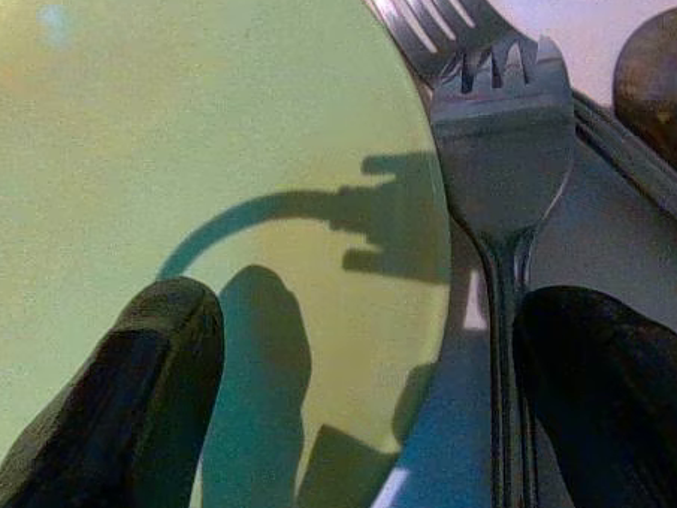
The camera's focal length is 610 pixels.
the point at [44, 351] to the point at [462, 459] straight line (cm): 10
closer: the point at [462, 459] or the point at [44, 351]: point at [462, 459]
farther from lens, the point at [203, 206] or the point at [526, 186]: point at [203, 206]
depth reading for the point at [290, 220] (cm): 12
camera-to-point at [516, 327] distance (cm): 10
the point at [290, 220] ↔ the point at [516, 327] distance (cm): 5
the point at [667, 159] distance to camera (cm): 12
the point at [203, 206] → the point at [667, 159] length (cm): 10
